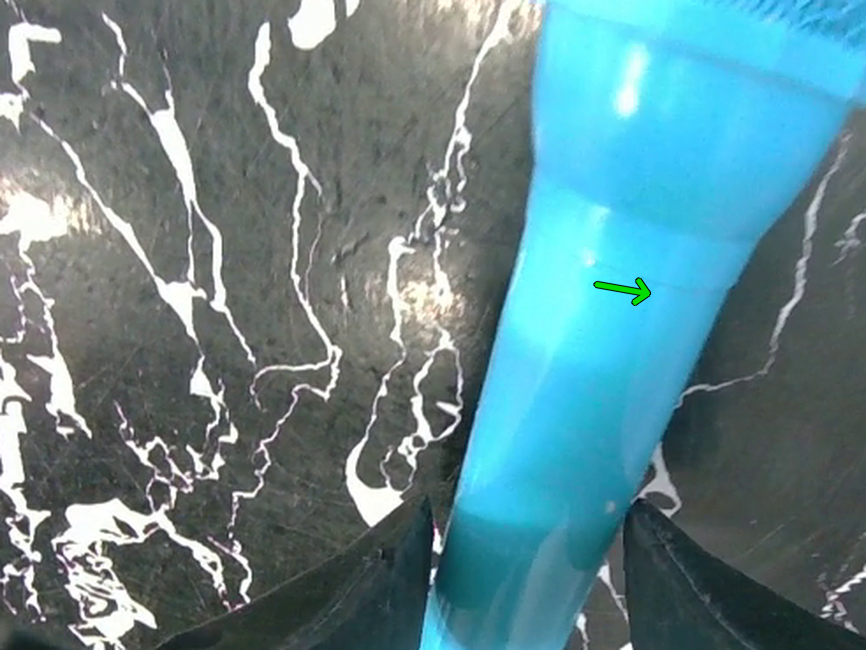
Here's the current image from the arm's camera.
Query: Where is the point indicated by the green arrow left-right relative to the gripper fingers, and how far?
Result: Right 1.8 cm.
